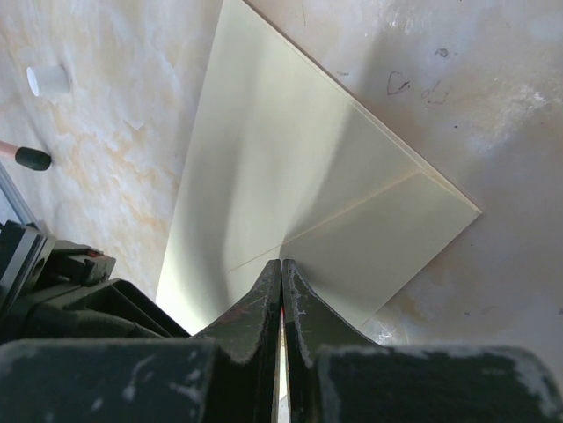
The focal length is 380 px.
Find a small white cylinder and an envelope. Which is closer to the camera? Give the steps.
Small white cylinder: pixel (47, 80), depth ~ 26.4 cm
Envelope: pixel (292, 167), depth ~ 13.6 cm
Comparison: 13.6 < 26.4
Closer: envelope
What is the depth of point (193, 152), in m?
0.180
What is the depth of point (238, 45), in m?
0.136
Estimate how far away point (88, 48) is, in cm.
22.9
